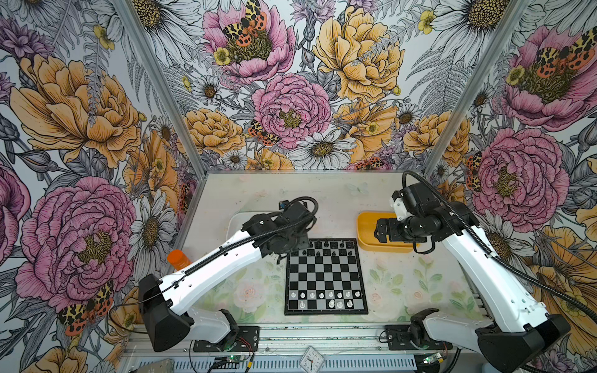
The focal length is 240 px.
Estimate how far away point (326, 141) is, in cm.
114.8
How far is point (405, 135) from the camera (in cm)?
113.3
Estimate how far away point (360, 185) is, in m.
1.201
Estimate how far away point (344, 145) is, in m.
1.170
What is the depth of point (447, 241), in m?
0.481
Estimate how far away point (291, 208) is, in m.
0.560
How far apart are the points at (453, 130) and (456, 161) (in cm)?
14.1
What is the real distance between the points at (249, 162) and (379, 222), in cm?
81.1
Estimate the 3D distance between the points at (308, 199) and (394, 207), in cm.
25.3
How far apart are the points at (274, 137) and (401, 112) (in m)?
0.587
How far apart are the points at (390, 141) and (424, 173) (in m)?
0.304
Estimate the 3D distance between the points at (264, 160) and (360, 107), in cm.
54.4
